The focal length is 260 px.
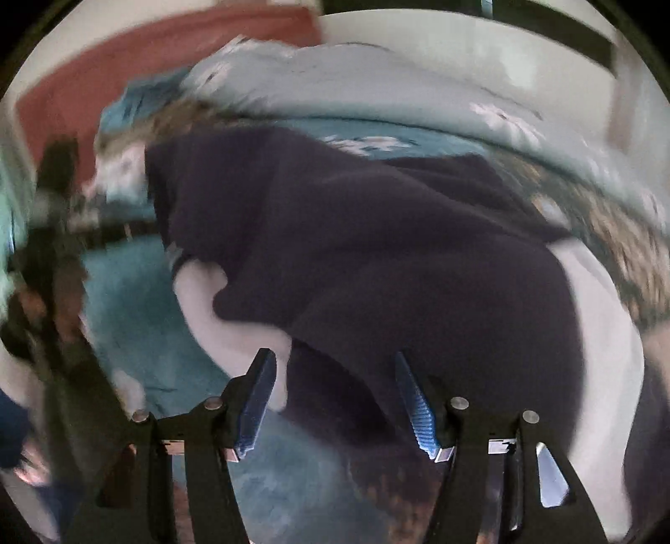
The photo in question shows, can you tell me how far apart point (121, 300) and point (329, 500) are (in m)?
0.325

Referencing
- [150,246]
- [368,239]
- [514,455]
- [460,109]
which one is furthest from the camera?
[460,109]

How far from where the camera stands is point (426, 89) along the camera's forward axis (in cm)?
60.1

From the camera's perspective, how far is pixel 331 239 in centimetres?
13.8

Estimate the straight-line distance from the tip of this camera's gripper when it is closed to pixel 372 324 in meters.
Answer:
0.027

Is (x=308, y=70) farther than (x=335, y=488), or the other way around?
(x=308, y=70)

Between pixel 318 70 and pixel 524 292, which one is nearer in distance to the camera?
pixel 524 292

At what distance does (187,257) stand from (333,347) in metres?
0.122

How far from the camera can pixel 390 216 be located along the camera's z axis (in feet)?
0.441

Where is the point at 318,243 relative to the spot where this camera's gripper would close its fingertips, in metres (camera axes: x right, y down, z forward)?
(-0.009, -0.059, 0.010)

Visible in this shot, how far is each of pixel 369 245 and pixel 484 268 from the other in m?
0.066

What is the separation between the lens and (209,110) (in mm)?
397

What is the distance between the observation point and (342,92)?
1.917ft

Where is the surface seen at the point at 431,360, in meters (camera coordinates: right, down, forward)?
(0.046, 0.035, 0.109)

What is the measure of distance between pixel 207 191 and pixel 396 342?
0.509 feet

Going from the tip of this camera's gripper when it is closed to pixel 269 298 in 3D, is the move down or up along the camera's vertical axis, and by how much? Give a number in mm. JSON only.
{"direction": "up", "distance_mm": 29}

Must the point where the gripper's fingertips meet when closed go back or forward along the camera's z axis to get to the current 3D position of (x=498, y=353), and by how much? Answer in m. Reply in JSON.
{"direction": "back", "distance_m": 0.023}

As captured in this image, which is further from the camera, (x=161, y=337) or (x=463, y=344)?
(x=161, y=337)

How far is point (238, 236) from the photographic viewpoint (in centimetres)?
15.6

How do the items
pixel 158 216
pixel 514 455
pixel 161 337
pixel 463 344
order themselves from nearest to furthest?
pixel 514 455 → pixel 463 344 → pixel 158 216 → pixel 161 337

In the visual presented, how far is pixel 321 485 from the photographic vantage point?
0.129 meters

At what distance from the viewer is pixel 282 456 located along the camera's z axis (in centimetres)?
14.4

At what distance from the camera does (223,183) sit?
6.18 inches

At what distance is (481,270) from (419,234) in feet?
0.133

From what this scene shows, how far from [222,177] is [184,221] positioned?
4.1 centimetres

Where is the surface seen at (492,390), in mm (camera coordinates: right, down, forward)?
(77, 51, 99)

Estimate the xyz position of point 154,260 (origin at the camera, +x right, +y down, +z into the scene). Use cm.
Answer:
(-24.3, -3.5, 28.8)
